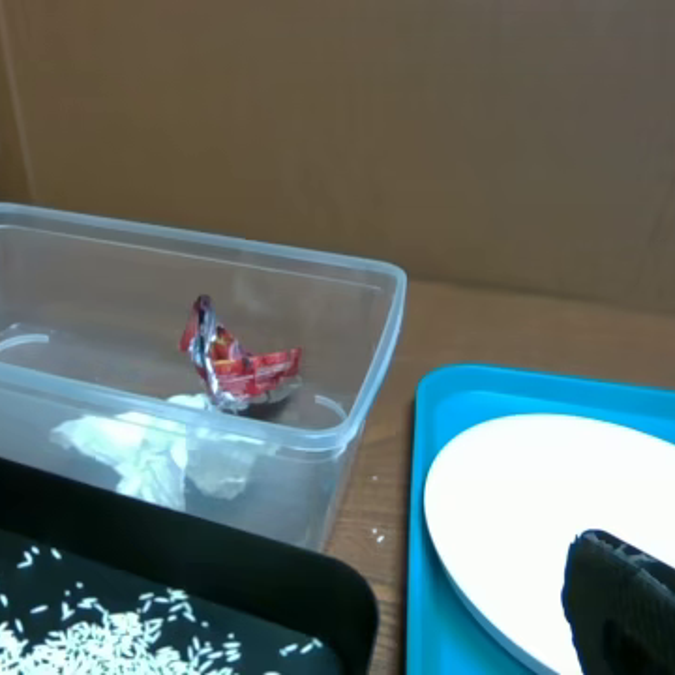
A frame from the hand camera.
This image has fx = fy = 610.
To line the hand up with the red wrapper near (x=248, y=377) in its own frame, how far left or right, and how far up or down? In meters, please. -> You'd move 0.016 m to the left and 0.099 m down.
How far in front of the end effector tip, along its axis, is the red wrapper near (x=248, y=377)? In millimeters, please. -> Around 228 mm forward.
